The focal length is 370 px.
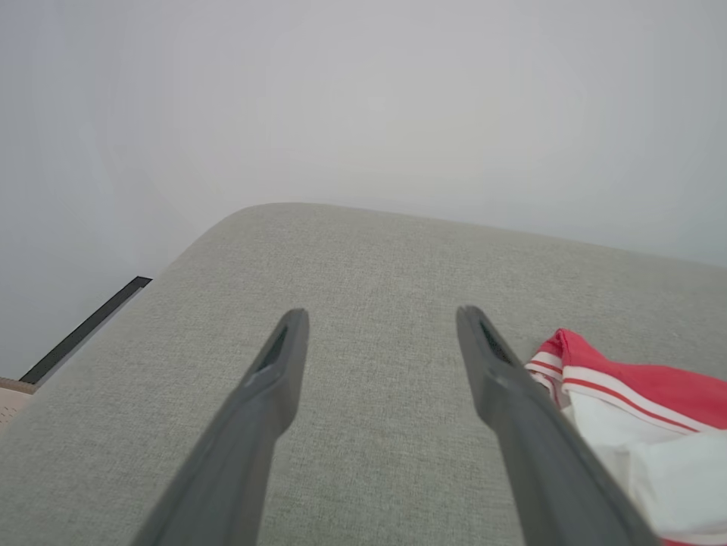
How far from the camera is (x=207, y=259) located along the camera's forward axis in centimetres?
34.3

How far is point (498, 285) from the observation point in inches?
12.08

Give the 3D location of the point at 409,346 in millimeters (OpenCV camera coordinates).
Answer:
(31, 51, 258)

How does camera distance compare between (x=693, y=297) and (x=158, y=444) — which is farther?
(x=693, y=297)

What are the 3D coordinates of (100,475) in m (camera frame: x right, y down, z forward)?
(-0.136, 0.104, 0.193)

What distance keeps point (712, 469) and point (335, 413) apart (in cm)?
21.3

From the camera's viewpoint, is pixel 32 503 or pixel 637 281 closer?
pixel 32 503

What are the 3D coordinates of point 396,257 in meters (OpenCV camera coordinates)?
(0.029, -0.015, 0.342)

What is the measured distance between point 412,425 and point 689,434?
166mm

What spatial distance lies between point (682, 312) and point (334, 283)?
284mm

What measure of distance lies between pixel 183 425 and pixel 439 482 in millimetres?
145

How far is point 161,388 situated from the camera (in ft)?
0.77

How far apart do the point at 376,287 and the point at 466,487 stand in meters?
0.16

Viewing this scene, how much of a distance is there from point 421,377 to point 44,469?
0.21 metres

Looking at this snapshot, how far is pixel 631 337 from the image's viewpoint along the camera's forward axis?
25.9 centimetres

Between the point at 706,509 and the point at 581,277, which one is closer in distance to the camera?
the point at 706,509

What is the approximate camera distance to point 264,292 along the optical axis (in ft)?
1.00

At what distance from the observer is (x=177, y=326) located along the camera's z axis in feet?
0.91

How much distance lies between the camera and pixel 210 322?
0.914 ft

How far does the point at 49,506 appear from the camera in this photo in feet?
0.60

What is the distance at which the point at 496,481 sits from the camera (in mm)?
191
